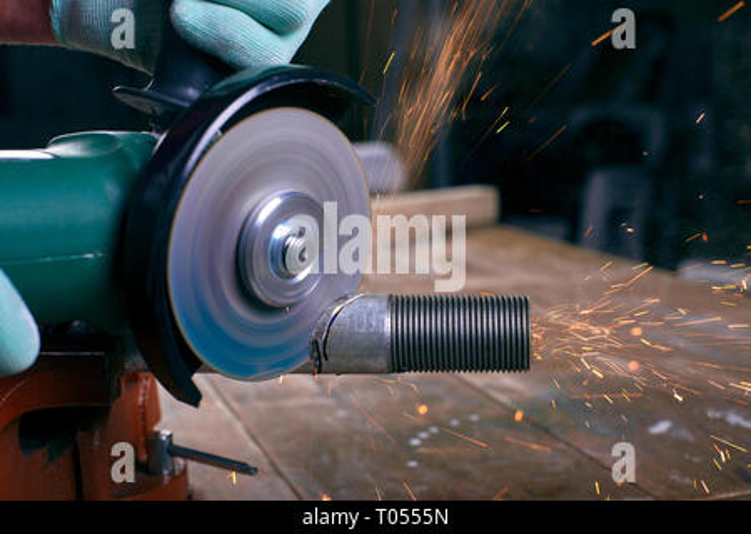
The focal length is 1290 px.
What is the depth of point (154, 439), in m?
0.66
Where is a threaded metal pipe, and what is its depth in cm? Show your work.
Position in the image: (423, 334)
Edges: (314, 337), (529, 332)
Size in pixels = sqrt((529 - 314)^2 + (337 - 332)^2) = 215 px
Real size ≈ 10.3 cm
Distance = focal length * real size / size in pixels = 1290 * 10.3 / 215 = 61.8 cm
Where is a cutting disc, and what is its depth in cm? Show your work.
Position in the image: (247, 242)
Edges: (224, 372), (301, 109)
Size in pixels = sqrt((301 - 224)^2 + (372 - 109)^2) = 274 px
Real size ≈ 12.0 cm
Distance = focal length * real size / size in pixels = 1290 * 12.0 / 274 = 56.5 cm
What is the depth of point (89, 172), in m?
0.55
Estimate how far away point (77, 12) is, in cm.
63.3
